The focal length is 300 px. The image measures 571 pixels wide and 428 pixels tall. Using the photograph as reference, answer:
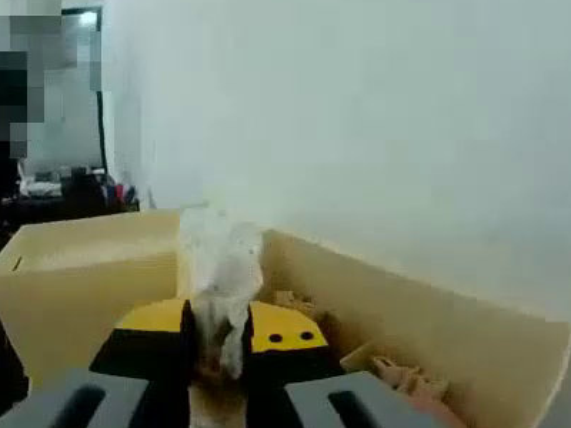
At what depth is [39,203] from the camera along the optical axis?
3.364 feet

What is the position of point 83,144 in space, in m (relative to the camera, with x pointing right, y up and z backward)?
(-1.667, 0.535, -2.054)

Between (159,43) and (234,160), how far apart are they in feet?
1.18

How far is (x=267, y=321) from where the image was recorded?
9.7 centimetres

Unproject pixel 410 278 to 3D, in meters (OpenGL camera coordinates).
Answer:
(0.062, -0.033, -0.138)

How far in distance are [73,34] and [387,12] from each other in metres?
2.83

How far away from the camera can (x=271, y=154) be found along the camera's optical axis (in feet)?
0.77

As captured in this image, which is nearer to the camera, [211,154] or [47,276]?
[47,276]

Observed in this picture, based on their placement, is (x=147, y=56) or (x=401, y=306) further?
(x=147, y=56)

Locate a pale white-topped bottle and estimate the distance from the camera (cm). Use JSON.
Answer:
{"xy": [223, 270], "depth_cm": 11.2}

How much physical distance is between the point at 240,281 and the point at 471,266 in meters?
0.10

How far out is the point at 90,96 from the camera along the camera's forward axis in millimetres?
1985

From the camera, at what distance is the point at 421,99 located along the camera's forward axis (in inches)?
4.91

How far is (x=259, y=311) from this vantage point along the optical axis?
0.10 metres

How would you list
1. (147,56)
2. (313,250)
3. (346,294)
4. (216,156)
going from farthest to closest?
(147,56) > (216,156) > (313,250) > (346,294)

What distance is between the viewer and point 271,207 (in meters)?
0.25

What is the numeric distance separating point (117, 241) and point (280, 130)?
0.16 m

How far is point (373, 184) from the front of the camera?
0.16 metres
